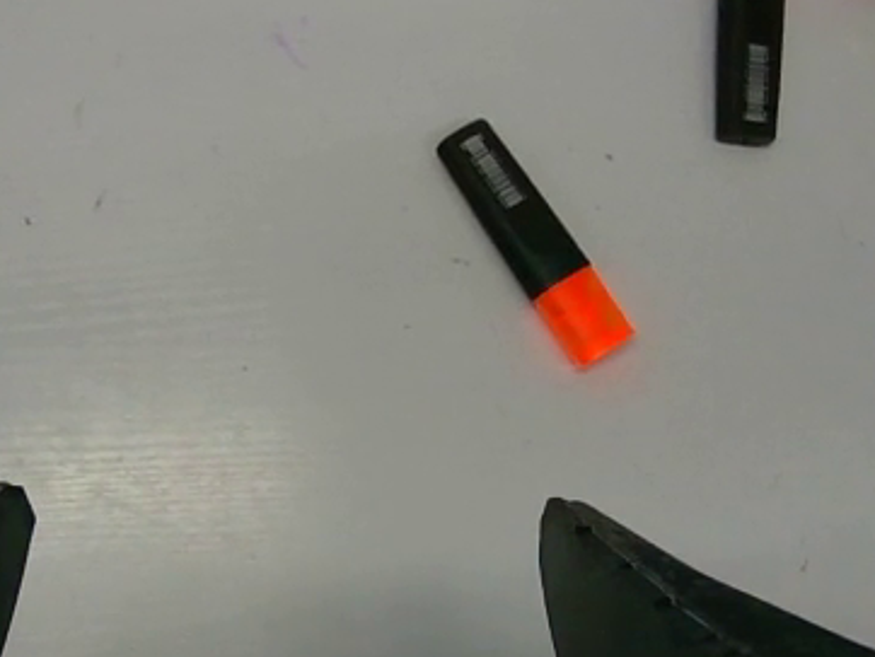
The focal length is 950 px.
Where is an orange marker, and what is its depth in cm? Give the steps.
Location: (540, 252)
Edges: (461, 128), (607, 353)
Span in pixels = √((607 - 461)² + (353 - 128)²) = 268 px
Actual span ≈ 10.3 cm
Depth = focal length · actual span / span in pixels = 950 · 10.3 / 268 = 36.5 cm
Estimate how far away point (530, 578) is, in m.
0.35
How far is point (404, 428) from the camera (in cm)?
36.0
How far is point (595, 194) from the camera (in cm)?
37.9
